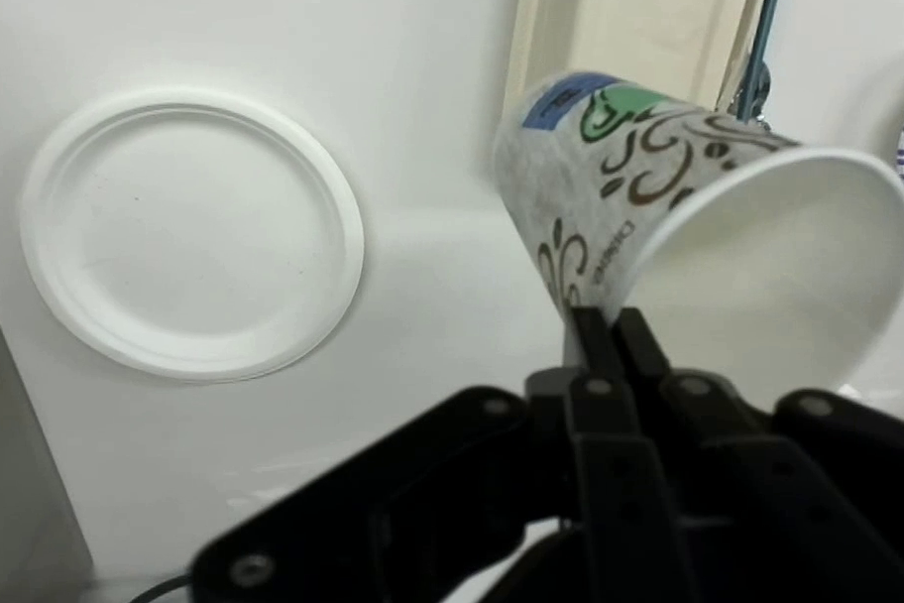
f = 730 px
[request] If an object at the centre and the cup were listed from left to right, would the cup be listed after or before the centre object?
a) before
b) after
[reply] b
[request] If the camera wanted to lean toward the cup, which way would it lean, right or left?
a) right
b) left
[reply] a
